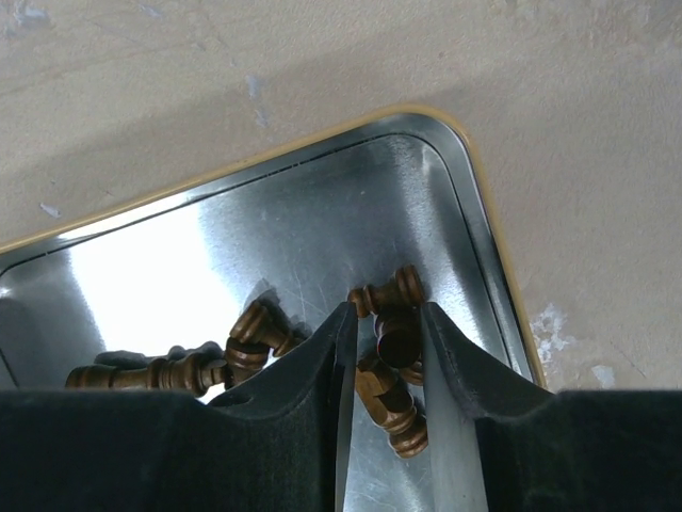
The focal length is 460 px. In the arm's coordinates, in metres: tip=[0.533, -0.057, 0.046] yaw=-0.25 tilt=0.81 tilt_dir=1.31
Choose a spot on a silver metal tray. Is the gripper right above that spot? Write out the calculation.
Silver metal tray: at (301, 228)
Spot straight below the gripper: (388, 300)
Gap right in the image ≈ -0.032 m
Gap up in the image ≈ 0.026 m
Image right, in the arm's axes = (cos(yaw), sin(yaw)) = (cos(-0.25), sin(-0.25)) = (0.969, -0.247)
Image up, in the arm's axes = (-sin(yaw), cos(yaw)) = (0.247, 0.969)
Move = gap right * image right + gap up * image up = -0.032 * (0.969, -0.247) + 0.026 * (0.247, 0.969) = (-0.025, 0.033) m
New position = tip + move = (0.533, -0.057) + (-0.025, 0.033) = (0.508, -0.024) m
Distance to move = sqrt((-0.025)^2 + 0.033^2) = 0.041 m
Lined up (within 0.02 m)? 0.041 >= 0.02, so no
